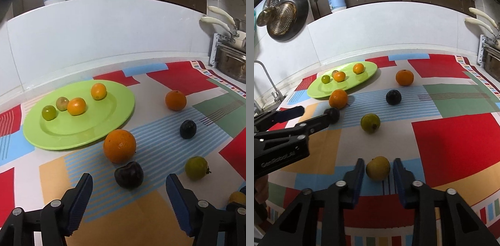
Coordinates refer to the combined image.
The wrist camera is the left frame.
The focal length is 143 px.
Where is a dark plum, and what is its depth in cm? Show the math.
Pixel: (129, 175)
Edges: (116, 183), (142, 170)
Size in pixels = √((142 - 116)² + (183 - 170)²) = 29 px
Real size ≈ 3.0 cm
Depth = focal length × real size / size in pixels = 143 × 3.0 / 29 = 14.8 cm
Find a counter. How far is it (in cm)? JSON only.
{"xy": [89, 71], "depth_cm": 33.5}
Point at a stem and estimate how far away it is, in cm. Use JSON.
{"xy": [208, 171], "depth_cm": 14.3}
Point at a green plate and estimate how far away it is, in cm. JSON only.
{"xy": [84, 135], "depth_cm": 19.8}
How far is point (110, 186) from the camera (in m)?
0.15
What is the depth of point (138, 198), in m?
0.14
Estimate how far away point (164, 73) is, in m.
0.39
